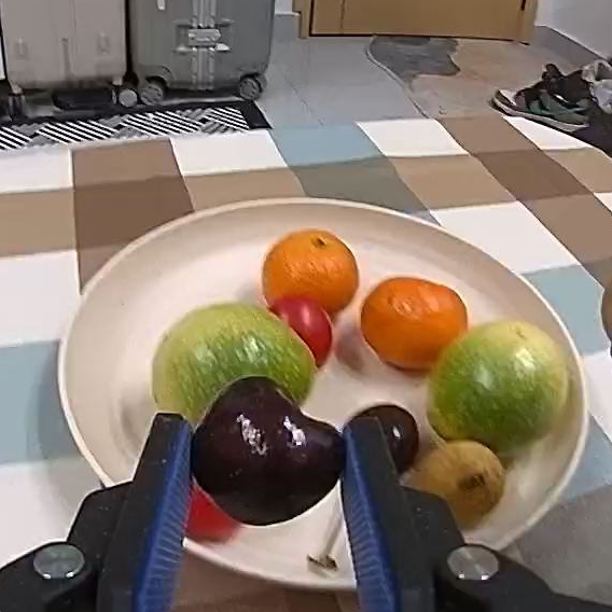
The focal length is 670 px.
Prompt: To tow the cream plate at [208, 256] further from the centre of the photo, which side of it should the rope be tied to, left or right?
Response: left

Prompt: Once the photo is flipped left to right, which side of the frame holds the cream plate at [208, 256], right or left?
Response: right

